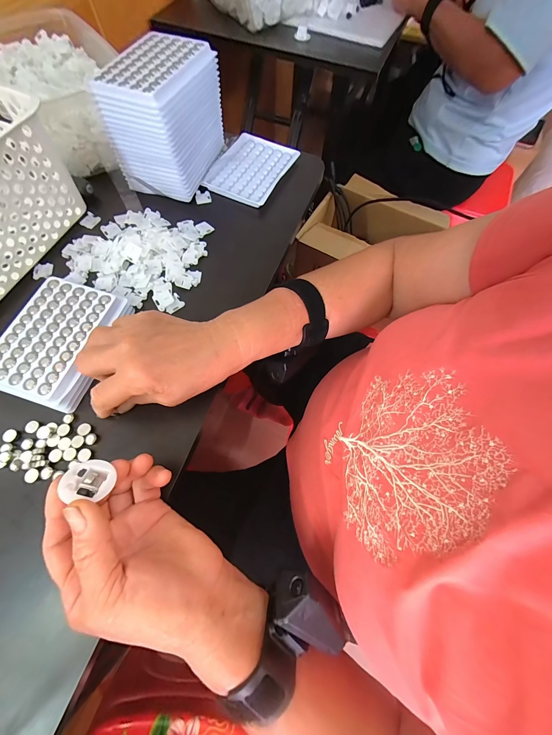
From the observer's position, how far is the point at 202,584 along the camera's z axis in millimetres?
190

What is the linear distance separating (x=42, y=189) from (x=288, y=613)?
1.530ft

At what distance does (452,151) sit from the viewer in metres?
0.678

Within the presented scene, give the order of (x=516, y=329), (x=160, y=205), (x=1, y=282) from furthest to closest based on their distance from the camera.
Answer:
(x=160, y=205) > (x=1, y=282) > (x=516, y=329)

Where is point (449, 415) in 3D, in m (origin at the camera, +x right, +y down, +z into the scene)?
(0.116, 0.032, 0.186)

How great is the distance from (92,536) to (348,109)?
3.071ft

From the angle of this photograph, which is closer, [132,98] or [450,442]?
[450,442]

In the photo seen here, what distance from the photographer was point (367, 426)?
0.226 metres

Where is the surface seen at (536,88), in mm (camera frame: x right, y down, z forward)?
(542, -580, 575)

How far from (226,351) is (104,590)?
176 millimetres

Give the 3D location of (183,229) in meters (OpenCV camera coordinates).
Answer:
(-0.121, -0.180, 0.362)

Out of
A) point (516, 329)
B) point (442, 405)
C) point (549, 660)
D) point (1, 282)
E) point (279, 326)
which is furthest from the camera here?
point (1, 282)

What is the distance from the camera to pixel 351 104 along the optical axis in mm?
660

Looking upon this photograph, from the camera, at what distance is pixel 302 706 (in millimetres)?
192

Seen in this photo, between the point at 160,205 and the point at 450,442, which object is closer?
the point at 450,442

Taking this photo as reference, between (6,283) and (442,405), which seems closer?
(442,405)

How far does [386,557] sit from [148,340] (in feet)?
0.756

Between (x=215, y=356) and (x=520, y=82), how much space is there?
33.42 inches

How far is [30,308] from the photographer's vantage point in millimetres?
287

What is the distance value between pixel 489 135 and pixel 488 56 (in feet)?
0.606

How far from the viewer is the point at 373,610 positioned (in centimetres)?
17.9

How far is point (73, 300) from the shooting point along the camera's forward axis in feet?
0.959

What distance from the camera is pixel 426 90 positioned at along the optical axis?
72.5cm
